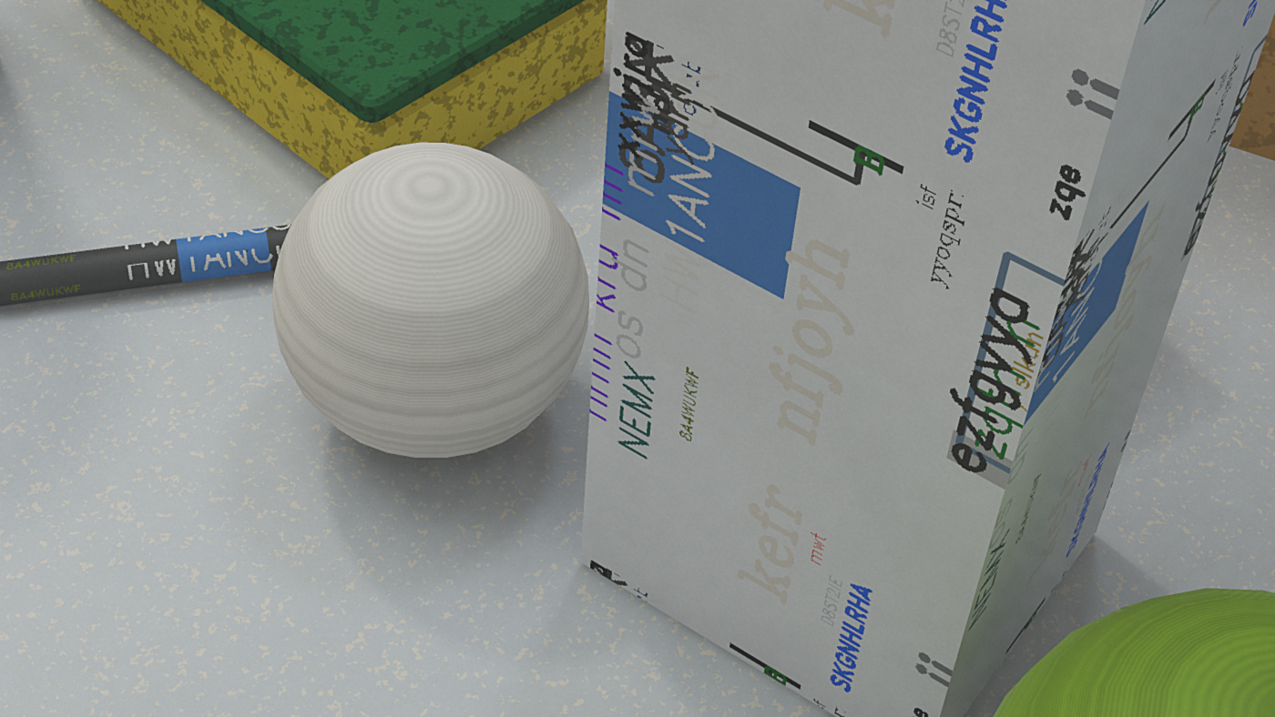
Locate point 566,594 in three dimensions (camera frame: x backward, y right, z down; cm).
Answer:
(-38.6, -1.3, 4.2)

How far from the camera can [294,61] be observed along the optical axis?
17.16 inches

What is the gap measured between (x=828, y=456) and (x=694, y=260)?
37 millimetres

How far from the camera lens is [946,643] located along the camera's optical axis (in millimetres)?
340

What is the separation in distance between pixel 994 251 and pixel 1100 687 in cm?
6.4

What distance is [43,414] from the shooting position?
1.337ft

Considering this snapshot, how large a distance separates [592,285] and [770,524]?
103 mm

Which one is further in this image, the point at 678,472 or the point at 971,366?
the point at 678,472

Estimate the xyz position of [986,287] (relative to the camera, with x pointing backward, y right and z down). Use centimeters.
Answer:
(-28.8, 4.6, -0.9)

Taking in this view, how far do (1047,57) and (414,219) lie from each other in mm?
140

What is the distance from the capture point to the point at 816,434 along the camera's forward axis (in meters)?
0.328

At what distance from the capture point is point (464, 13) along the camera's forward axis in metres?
0.445

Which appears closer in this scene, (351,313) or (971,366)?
(971,366)

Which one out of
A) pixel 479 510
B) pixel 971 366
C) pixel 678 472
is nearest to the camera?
pixel 971 366

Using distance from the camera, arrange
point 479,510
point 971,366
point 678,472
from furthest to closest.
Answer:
1. point 479,510
2. point 678,472
3. point 971,366

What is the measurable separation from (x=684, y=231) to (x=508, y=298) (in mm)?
60

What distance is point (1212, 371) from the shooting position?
0.432m

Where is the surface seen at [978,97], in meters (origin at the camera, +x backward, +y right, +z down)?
(-0.269, 0.042, -0.032)

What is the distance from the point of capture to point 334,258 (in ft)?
1.213

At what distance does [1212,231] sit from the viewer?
1.505 ft

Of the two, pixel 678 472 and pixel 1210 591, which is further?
pixel 678 472

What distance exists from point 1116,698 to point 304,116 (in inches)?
8.69

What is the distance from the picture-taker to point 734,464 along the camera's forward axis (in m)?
0.345
